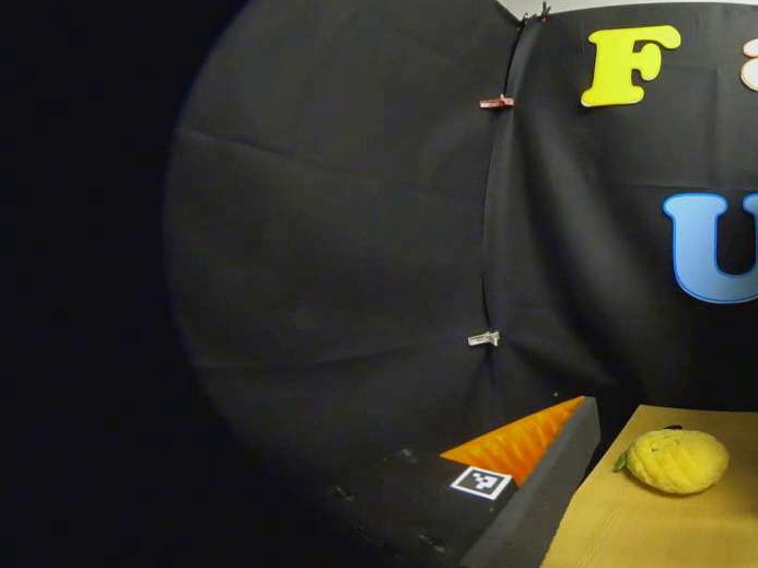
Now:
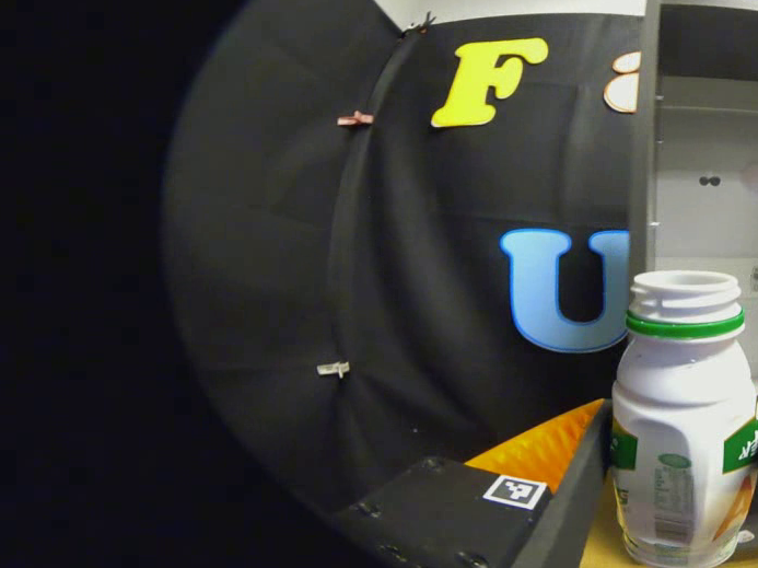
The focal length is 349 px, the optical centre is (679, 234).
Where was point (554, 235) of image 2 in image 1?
[711, 199]
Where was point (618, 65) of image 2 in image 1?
[747, 49]
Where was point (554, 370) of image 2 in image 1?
[710, 318]
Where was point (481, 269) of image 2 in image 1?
[644, 232]
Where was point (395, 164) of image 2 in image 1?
[545, 141]
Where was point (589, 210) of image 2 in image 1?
[741, 176]
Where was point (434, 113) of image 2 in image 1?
[583, 94]
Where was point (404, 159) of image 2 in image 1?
[554, 136]
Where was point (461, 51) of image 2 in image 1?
[594, 38]
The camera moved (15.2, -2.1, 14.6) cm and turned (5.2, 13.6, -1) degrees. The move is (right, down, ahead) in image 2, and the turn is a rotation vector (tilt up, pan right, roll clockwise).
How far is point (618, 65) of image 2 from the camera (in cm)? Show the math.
Match in image 1: (747, 49)
Lens distortion: too large to triangulate
Depth by eye ~ 81.4 cm
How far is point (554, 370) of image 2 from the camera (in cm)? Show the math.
Match in image 1: (710, 318)
Lens distortion: too large to triangulate
Depth by eye ~ 69.5 cm
